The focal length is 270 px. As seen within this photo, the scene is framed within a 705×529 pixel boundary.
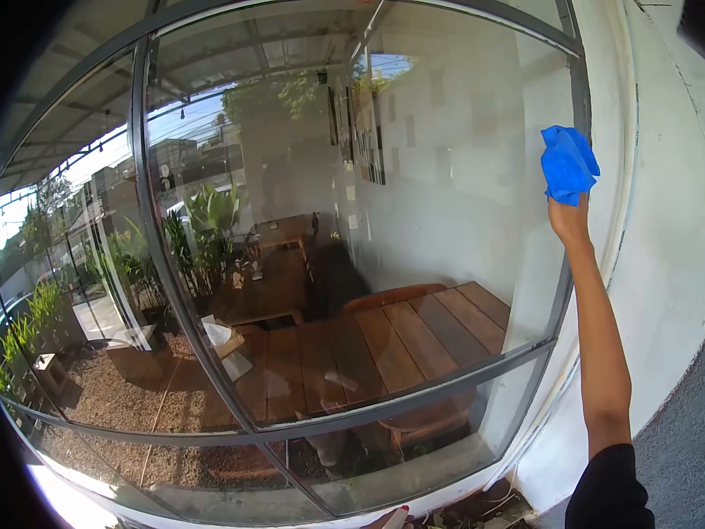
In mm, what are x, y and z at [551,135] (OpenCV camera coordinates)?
(249, -172, 249)

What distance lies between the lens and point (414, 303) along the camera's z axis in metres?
0.926

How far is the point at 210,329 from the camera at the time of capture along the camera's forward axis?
26.74 inches

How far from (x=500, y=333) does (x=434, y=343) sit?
216 mm

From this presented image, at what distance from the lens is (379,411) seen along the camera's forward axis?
398mm

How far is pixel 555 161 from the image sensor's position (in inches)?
9.59

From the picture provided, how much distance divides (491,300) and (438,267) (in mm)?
476

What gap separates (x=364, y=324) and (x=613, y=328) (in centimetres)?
72.2

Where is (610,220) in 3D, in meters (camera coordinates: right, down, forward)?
(0.506, -0.093, 0.348)

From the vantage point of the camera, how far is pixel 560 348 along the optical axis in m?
0.456

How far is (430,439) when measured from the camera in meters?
1.137

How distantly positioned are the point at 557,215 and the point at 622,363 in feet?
0.721

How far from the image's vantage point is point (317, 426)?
1.275ft

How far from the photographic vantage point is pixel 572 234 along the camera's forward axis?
260mm

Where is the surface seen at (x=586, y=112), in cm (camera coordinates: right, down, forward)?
(36.6, -25.7, 26.0)

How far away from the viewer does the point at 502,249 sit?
2.698 feet

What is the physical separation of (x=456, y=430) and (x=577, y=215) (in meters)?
1.307
